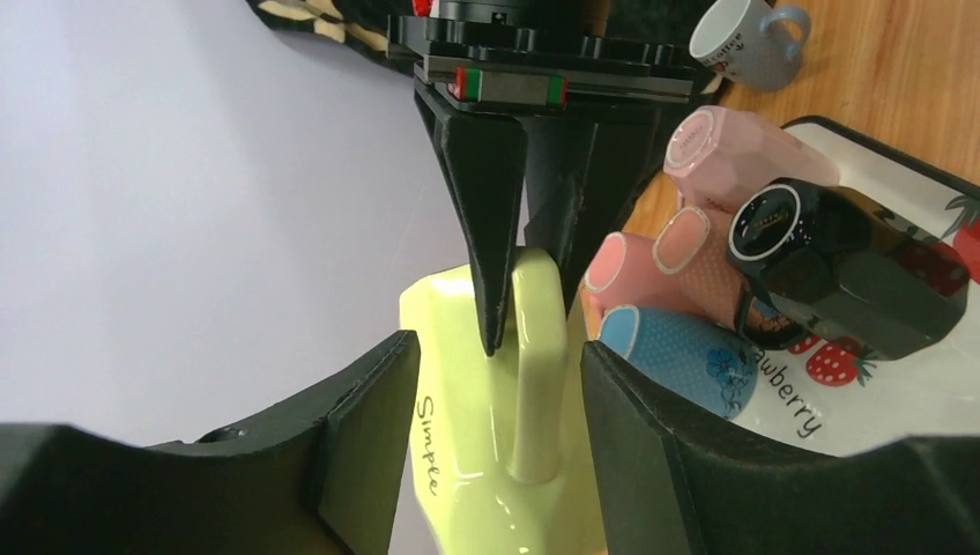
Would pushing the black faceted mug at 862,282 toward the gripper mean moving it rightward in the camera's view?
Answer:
No
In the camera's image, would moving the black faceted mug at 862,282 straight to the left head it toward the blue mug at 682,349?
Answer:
Yes
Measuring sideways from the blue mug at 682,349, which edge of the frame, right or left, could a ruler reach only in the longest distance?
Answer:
Left
